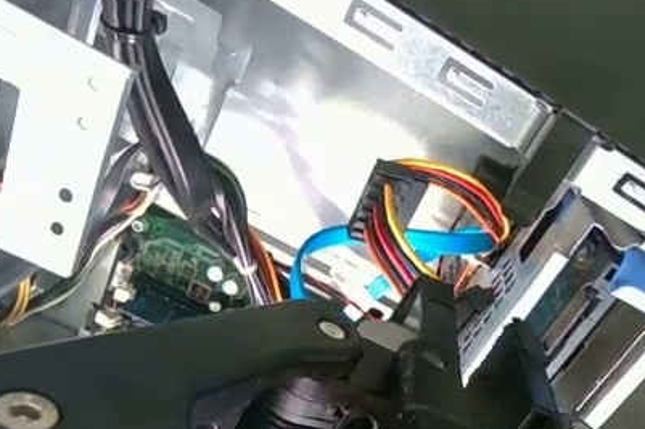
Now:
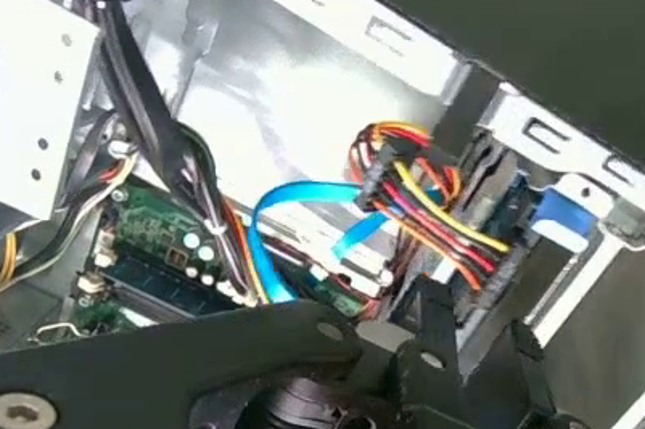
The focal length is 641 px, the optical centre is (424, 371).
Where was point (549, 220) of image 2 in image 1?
[629, 283]
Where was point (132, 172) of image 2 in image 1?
[153, 202]
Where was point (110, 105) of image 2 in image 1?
[134, 137]
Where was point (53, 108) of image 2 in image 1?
[77, 157]
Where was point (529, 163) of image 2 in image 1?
[612, 218]
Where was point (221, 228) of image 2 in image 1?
[250, 268]
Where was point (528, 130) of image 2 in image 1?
[620, 188]
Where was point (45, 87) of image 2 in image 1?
[69, 134]
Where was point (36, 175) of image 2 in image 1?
[57, 229]
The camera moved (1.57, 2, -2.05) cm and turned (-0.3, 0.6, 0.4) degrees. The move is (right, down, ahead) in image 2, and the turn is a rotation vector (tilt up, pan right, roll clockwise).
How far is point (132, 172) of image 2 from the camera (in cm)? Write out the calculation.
In image 1: (153, 202)
Lens distortion: small
Corrected for the turn = (153, 202) rotated by (0.3, -0.6, -0.4) degrees = (143, 200)
Shift in y = 200 - 172 = 28 px
Pixels from centre = 200 - 371 = -171 px
Depth = (focal length * move down - pixels from centre * move ahead) / shift = (641 * 2 - (-171) * (-2.05)) / 28 = (1282 - 350.55) / 28 = 931.45 / 28 = 33.3 cm
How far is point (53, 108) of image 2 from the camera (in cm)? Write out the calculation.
In image 1: (77, 157)
Lens distortion: small
Corrected for the turn = (77, 157) rotated by (0.3, -0.6, -0.4) degrees = (66, 154)
Shift in y = 154 - 108 = 46 px
Pixels from centre = 154 - 371 = -217 px
Depth = (focal length * move down - pixels from centre * move ahead) / shift = (641 * 2 - (-217) * (-2.05)) / 46 = (1282 - 444.85) / 46 = 837.15 / 46 = 18.2 cm
